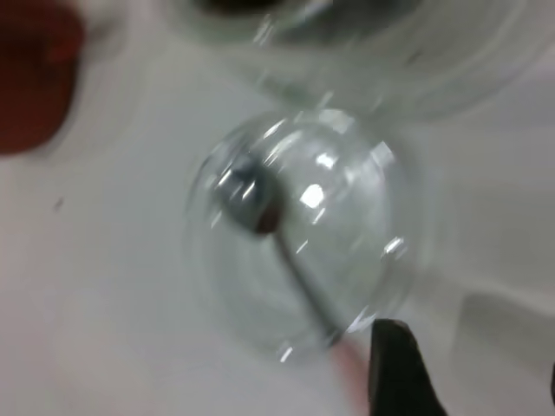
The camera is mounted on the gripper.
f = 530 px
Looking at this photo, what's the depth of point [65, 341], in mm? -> 282
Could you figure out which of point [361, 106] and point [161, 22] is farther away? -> point [161, 22]
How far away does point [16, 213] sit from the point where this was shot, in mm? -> 320
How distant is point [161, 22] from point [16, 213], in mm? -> 155
